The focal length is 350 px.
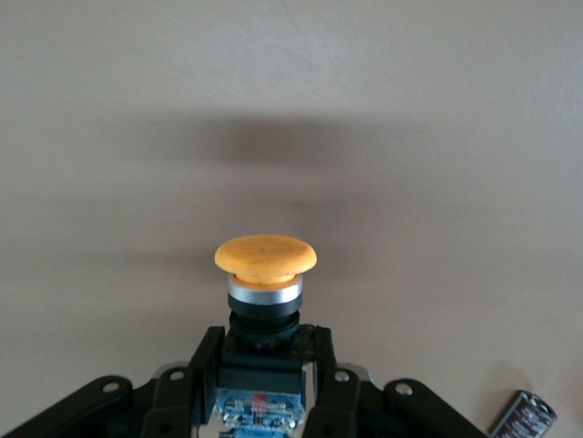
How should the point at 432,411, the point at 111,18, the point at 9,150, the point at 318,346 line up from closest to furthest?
the point at 432,411
the point at 318,346
the point at 111,18
the point at 9,150

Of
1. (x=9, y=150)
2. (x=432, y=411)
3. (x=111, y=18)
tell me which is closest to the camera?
(x=432, y=411)

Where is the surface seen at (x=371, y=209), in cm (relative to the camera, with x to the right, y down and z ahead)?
(5.7, -0.8, 25.9)

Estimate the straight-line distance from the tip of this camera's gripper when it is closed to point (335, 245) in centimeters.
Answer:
11.9

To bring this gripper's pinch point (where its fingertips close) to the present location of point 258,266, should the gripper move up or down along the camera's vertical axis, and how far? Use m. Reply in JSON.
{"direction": "up", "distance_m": 0.042}

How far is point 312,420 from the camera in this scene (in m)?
0.090

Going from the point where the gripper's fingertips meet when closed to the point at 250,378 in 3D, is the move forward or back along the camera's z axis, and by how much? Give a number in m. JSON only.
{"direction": "back", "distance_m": 0.030}

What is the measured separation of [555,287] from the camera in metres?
0.289

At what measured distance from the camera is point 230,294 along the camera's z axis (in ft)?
0.466

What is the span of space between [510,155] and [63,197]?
320mm

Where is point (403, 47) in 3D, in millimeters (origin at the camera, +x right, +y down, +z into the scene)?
(70, -111, 225)

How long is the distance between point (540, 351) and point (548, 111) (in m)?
0.207

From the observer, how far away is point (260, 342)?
136mm

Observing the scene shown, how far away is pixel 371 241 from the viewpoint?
267mm

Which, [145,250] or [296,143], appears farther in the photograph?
[145,250]

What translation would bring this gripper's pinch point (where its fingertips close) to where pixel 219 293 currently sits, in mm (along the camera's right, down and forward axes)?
(-47, -3, 112)

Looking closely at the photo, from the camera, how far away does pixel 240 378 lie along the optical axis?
0.135m

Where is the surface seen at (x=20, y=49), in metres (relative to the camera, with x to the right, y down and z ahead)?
(-0.168, -0.105, 0.216)

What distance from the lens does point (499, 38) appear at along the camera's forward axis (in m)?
0.226

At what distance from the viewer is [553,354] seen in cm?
31.1

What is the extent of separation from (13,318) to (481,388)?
403 millimetres

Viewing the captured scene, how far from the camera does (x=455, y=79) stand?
9.17 inches

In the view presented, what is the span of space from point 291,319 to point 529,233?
0.226 m

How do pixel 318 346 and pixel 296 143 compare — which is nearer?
pixel 318 346

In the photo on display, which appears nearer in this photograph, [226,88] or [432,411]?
[432,411]

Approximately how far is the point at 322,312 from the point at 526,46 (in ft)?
0.772

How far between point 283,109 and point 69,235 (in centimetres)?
18.0
